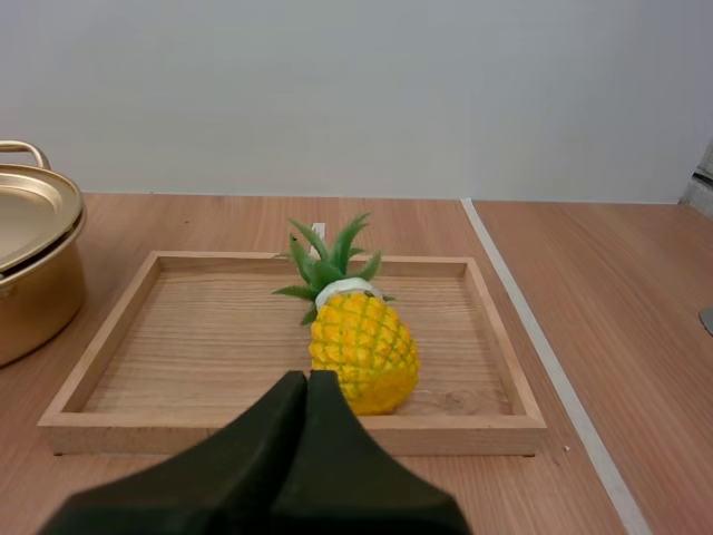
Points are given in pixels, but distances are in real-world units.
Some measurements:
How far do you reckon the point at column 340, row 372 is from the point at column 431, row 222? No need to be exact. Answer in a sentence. Taking depth into account, the point at column 340, row 372 and the point at column 431, row 222 are 273 millimetres apart.
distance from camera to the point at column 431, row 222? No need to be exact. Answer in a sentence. From the lens, the point at column 431, row 222 is about 450 millimetres away.
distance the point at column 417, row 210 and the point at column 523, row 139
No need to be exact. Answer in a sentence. The distance from the point at column 417, row 210 to the point at column 523, row 139 is 134 millimetres.
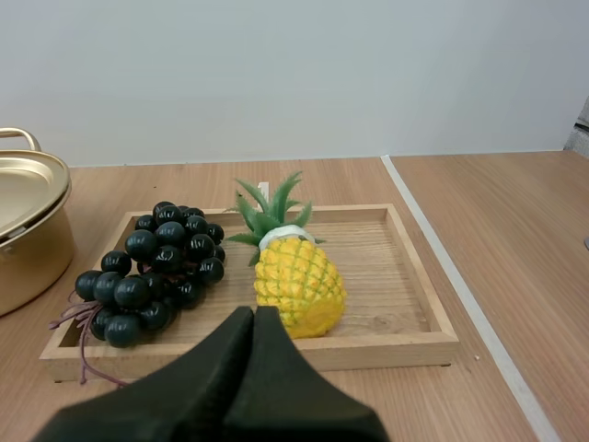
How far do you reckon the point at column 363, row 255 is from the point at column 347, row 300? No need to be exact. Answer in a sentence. Taking depth into account, the point at column 363, row 255 and the point at column 347, row 300 are 56 millimetres apart.
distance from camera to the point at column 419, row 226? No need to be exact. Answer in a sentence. From the lens, the point at column 419, row 226 is about 360 millimetres away.
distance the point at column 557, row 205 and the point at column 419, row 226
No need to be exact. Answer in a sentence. The distance from the point at column 557, row 205 to the point at column 419, row 226 is 170 millimetres.
